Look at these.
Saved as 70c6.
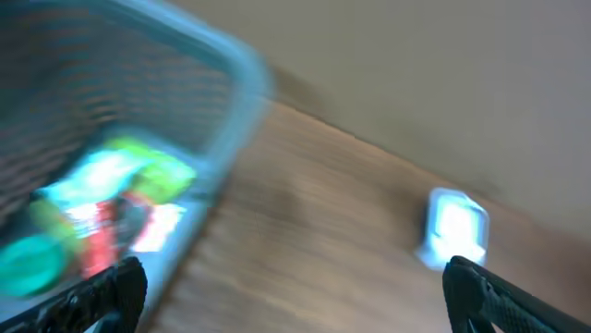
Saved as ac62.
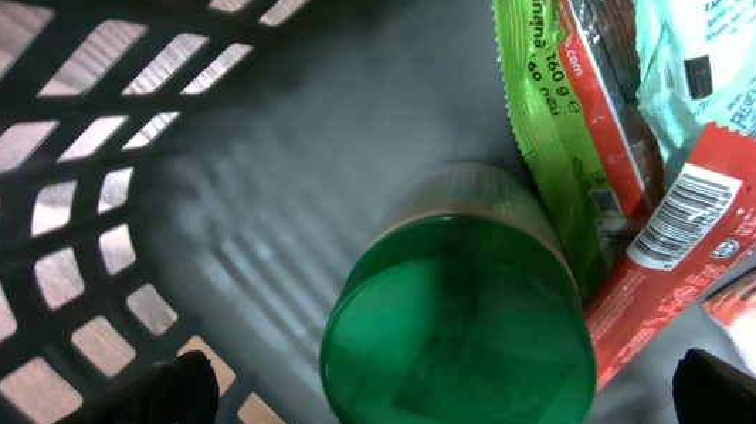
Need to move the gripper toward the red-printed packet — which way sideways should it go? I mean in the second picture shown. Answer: right
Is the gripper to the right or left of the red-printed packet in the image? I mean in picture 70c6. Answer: right
